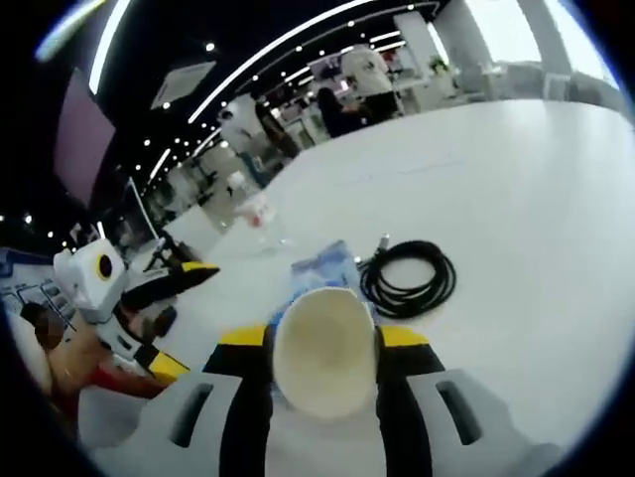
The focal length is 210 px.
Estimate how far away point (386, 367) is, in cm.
7.4
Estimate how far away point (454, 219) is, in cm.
26.4
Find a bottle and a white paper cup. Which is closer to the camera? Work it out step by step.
Bottle: pixel (252, 206), depth ≈ 38.1 cm
White paper cup: pixel (324, 362), depth ≈ 9.5 cm
Compare the depths: 9.5 < 38.1
Answer: white paper cup
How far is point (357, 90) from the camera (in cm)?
213.0
